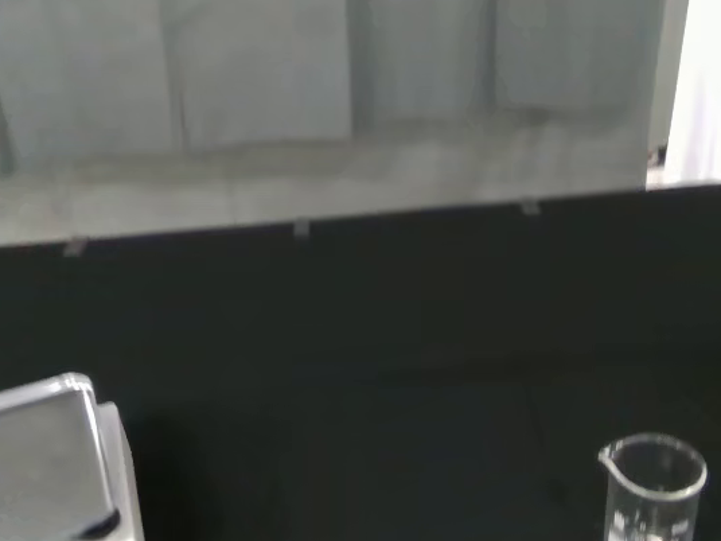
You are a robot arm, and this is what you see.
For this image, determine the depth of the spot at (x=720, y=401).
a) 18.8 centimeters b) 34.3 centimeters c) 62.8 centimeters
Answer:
c
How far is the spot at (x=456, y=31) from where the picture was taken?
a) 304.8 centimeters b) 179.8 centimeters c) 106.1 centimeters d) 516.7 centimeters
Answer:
c
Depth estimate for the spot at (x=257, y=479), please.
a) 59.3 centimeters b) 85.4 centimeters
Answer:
a
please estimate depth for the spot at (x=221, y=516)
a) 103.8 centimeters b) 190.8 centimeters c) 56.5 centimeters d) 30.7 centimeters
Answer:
c
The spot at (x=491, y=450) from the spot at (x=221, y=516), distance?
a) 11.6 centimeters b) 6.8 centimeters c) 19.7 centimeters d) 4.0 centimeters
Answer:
c
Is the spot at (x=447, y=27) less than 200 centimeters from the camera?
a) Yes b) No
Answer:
a
